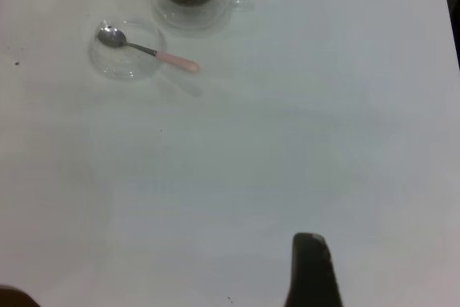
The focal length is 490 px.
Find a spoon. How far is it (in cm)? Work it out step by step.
Position in the image: (109, 35)
Endpoints: (99, 31), (194, 72)
Size in the image = sqrt((194 - 99)^2 + (72 - 31)^2) = 103 px
Actual size: about 12.4 cm
Depth = focal length * actual size / size in the image = 490 * 12.4 / 103 = 59.0 cm
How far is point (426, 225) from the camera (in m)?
0.486
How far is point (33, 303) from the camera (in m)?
0.432
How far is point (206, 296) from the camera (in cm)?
44.2
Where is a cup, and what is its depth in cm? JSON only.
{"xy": [187, 7], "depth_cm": 56.6}
